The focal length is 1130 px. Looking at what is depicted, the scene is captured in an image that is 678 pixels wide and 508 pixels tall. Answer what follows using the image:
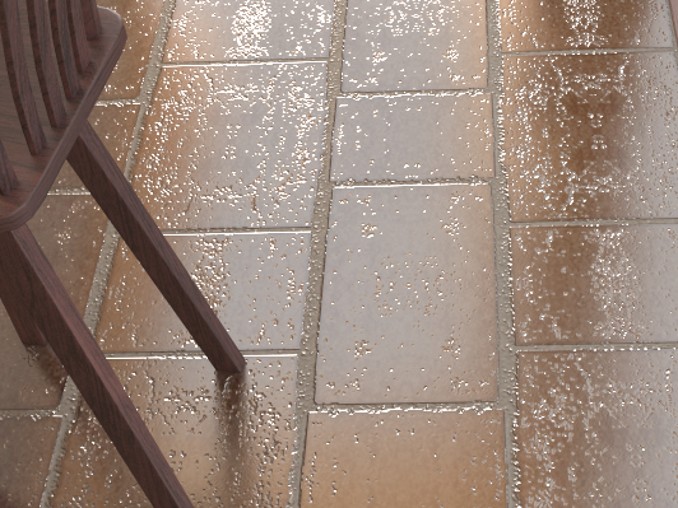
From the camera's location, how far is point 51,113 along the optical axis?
4.58 ft

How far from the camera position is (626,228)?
2286 millimetres

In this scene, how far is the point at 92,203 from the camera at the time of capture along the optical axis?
2491 mm

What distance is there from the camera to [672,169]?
2.37 m

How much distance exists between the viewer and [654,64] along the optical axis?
2.56 meters

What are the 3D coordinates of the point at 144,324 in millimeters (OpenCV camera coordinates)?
(-381, 136, 2278)

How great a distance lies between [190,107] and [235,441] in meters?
0.88

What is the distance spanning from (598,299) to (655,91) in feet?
1.97

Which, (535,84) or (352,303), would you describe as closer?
(352,303)

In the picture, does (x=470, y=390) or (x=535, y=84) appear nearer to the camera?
(x=470, y=390)

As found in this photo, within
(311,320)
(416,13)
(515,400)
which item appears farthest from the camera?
(416,13)

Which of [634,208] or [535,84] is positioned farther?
[535,84]

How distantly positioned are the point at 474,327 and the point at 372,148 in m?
0.53

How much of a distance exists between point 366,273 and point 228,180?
407 mm

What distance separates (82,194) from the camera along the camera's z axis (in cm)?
251

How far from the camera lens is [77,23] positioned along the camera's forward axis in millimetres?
1415

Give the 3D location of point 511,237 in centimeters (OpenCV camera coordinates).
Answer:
(35, -3, 231)

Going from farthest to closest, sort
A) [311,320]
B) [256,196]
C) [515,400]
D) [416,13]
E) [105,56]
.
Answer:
[416,13], [256,196], [311,320], [515,400], [105,56]

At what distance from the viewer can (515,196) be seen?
7.77 feet

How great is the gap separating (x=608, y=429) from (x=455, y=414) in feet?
0.91

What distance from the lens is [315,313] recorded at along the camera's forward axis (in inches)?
88.4

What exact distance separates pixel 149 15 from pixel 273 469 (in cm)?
132

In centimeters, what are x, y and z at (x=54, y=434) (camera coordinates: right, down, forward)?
(-52, 33, 215)
